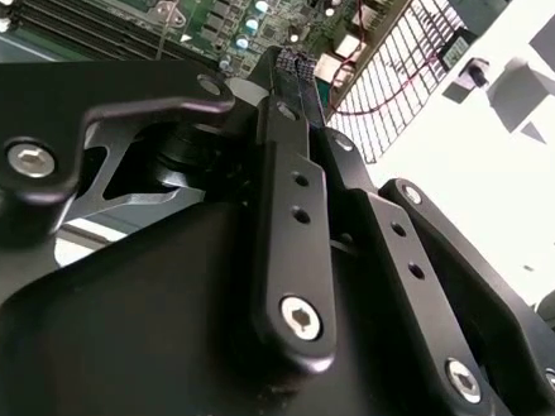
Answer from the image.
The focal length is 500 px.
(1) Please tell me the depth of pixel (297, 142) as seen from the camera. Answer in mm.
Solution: 118 millimetres
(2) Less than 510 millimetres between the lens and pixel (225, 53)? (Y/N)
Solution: Y
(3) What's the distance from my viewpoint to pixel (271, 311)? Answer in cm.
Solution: 6.8 centimetres
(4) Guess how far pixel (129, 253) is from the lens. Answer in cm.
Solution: 7.5 centimetres
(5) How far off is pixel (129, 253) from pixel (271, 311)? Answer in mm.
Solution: 23 millimetres
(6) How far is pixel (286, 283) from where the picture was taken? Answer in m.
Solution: 0.074 metres
